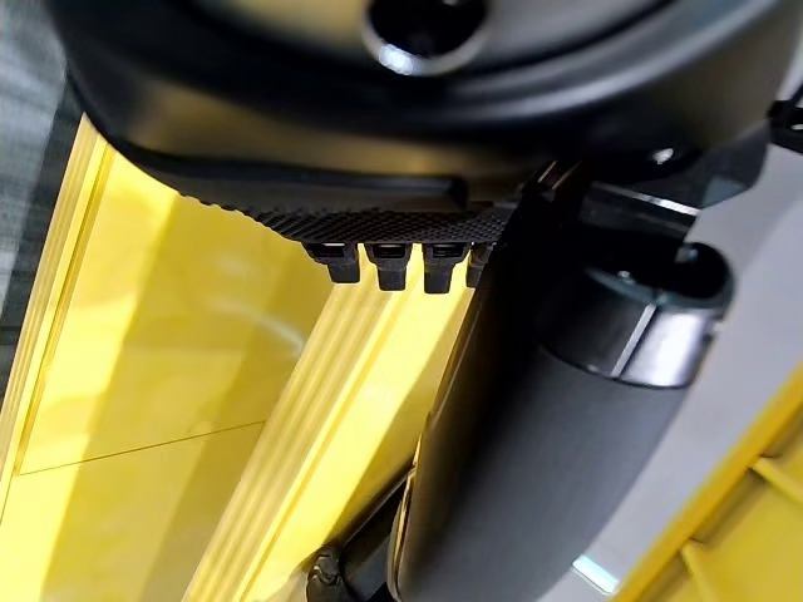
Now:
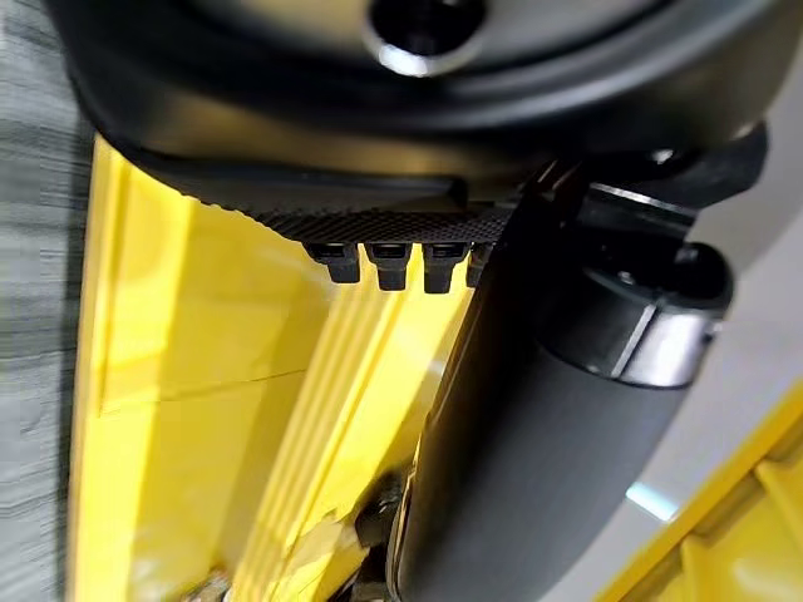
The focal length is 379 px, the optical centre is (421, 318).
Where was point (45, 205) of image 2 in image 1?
out of view
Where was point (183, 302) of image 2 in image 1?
[127, 354]
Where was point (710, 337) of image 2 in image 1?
on the gripper
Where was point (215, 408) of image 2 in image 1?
[146, 465]
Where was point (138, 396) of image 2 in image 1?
[62, 452]
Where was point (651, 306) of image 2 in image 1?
on the gripper
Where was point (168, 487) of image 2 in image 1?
[83, 551]
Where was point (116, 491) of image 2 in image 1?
[24, 554]
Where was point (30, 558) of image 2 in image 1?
out of view
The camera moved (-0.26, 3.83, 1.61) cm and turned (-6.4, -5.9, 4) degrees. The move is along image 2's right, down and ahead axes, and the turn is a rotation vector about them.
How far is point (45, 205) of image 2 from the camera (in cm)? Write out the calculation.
Match in image 1: out of view, so can't triangulate
Depth: about 53.8 cm
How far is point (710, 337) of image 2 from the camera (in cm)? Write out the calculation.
Match in image 1: it moves with the camera, so can't triangulate
Depth: about 5.2 cm
